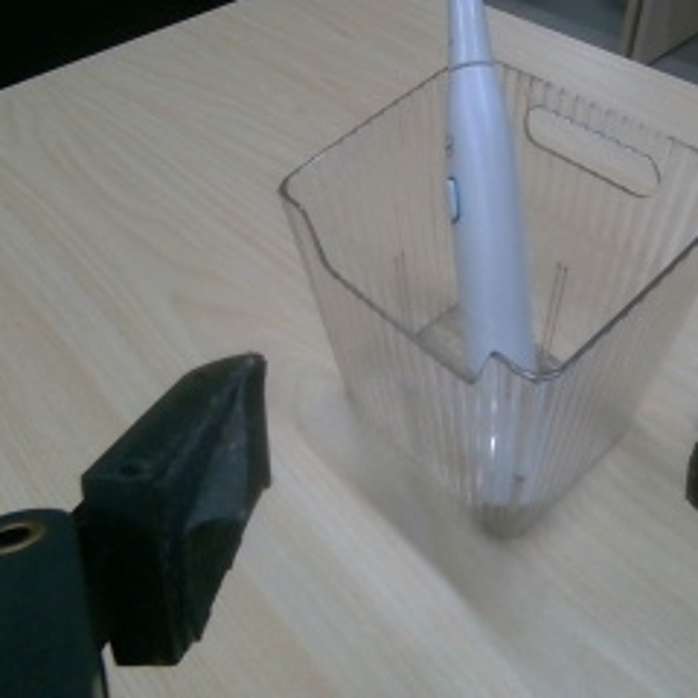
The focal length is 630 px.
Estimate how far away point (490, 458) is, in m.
0.19
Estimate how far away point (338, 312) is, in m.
0.21
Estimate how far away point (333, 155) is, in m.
0.20
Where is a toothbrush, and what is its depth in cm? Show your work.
Location: (487, 207)
Edge pixels: (448, 190), (515, 184)
Size in pixels = √((515 - 448)² + (190 - 184)²) = 67 px
Real size ≈ 2.2 cm
Distance from the camera = focal length × real size / size in pixels = 630 × 2.2 / 67 = 20.7 cm
